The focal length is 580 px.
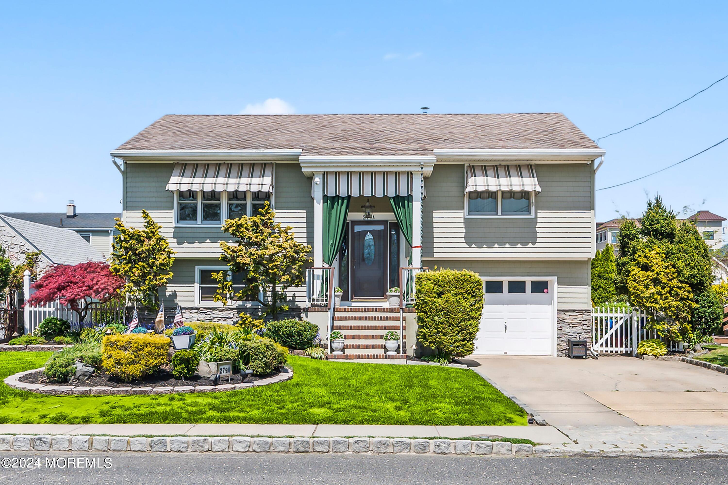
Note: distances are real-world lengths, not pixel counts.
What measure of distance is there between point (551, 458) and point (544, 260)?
986 centimetres

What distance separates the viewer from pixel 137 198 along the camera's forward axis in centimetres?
1595

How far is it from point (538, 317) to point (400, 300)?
4.35m

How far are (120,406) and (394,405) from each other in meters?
3.82

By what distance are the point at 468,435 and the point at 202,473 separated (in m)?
3.05

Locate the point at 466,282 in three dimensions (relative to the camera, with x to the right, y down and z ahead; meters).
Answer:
(2.26, 0.88, 12.78)

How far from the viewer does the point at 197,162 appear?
1569 centimetres

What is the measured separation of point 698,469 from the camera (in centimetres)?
608

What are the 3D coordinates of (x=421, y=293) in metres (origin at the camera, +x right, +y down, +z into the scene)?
(1.29, 1.14, 13.02)

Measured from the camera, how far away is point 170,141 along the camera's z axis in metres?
16.4

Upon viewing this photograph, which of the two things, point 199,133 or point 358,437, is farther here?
point 199,133

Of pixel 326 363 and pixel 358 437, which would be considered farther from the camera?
pixel 326 363

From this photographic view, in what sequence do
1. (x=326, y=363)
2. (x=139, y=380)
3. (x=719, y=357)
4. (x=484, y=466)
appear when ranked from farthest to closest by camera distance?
(x=719, y=357) → (x=326, y=363) → (x=139, y=380) → (x=484, y=466)

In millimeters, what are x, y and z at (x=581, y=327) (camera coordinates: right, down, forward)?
(5904, 2311, 15781)

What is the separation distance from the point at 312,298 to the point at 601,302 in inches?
522

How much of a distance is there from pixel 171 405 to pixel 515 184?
34.2 ft

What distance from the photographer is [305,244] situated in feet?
51.1

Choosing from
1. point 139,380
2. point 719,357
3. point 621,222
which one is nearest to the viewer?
point 139,380

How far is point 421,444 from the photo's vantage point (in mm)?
6586

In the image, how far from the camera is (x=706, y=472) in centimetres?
598

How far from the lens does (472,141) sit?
16266mm

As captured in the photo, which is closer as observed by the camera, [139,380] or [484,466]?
[484,466]

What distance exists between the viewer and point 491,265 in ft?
52.1
